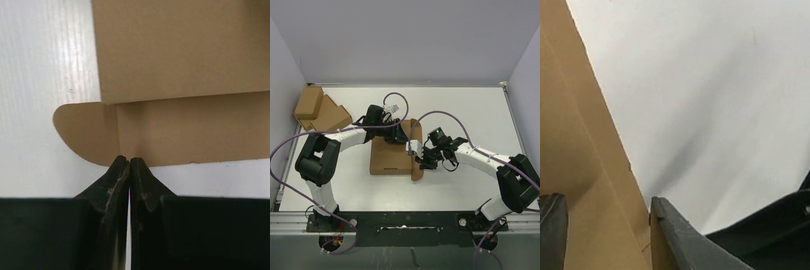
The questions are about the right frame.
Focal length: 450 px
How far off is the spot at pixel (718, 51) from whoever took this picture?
Roughly 34.2 cm.
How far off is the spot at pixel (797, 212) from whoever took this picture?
Roughly 25.0 cm.
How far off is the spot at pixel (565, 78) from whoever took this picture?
Roughly 14.7 cm.
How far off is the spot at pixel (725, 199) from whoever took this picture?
Roughly 38.9 cm.
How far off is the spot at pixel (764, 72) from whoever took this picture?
Roughly 41.1 cm.
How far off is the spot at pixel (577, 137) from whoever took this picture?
Roughly 15.4 cm.
